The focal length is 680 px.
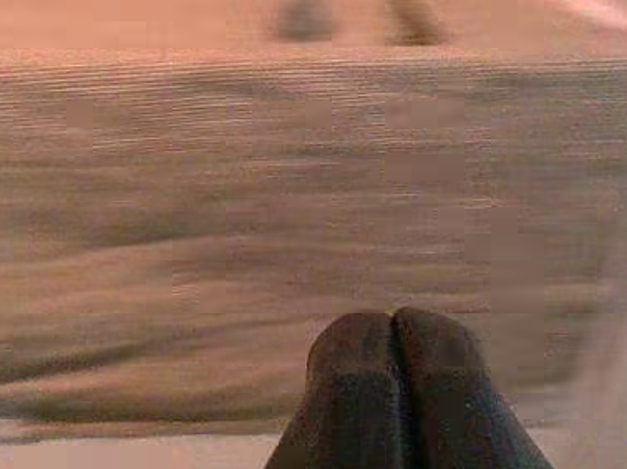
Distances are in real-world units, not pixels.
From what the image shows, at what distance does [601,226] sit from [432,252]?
6.6cm

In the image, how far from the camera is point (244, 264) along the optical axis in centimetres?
25.7

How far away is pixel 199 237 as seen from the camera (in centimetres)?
25.0

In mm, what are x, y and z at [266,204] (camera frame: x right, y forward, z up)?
(-17, 244, 10)

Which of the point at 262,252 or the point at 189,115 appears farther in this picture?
the point at 262,252

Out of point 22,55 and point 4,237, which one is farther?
point 4,237

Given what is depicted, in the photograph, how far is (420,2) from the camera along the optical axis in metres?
0.267

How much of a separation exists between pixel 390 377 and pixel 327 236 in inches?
6.93

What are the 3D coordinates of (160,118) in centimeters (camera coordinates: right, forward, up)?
(-5.0, 22.7, 3.8)

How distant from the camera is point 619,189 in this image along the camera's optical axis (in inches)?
9.70

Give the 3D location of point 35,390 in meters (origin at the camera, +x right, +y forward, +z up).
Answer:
(-0.122, 0.294, -0.069)

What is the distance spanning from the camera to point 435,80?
0.221m

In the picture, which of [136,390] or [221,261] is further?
[136,390]

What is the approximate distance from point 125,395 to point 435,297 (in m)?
0.143

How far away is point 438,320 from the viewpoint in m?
0.091

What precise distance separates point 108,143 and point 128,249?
1.66 inches

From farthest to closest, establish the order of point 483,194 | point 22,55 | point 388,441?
1. point 483,194
2. point 22,55
3. point 388,441

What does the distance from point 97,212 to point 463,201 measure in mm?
132

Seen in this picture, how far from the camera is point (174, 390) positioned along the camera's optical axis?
0.965 feet

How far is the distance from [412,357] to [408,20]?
0.616ft

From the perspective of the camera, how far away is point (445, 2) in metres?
0.266

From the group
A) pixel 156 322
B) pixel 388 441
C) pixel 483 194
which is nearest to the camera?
pixel 388 441

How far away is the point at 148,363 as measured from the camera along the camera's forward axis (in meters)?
0.285
